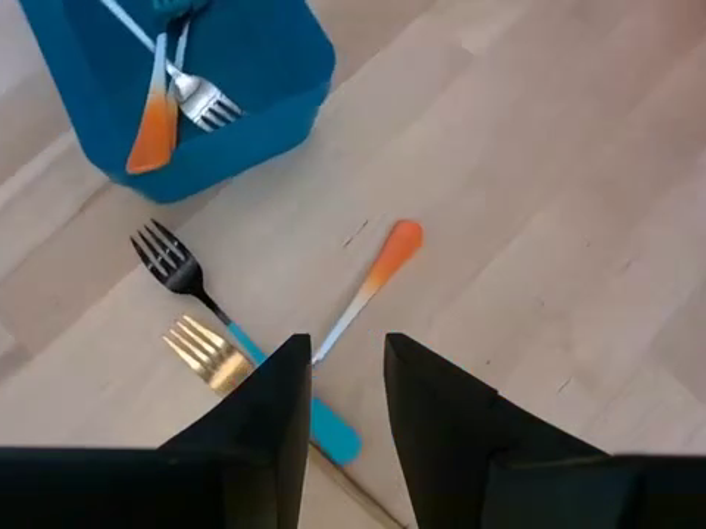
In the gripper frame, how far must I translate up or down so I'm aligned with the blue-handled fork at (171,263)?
1.2 inches down

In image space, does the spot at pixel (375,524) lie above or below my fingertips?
Below

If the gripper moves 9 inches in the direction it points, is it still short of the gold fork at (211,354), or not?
No

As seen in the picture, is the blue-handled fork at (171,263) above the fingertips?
Yes

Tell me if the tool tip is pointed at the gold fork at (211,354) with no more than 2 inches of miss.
No

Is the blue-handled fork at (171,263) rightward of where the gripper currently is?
No

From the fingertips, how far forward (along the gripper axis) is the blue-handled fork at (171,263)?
5.8 inches

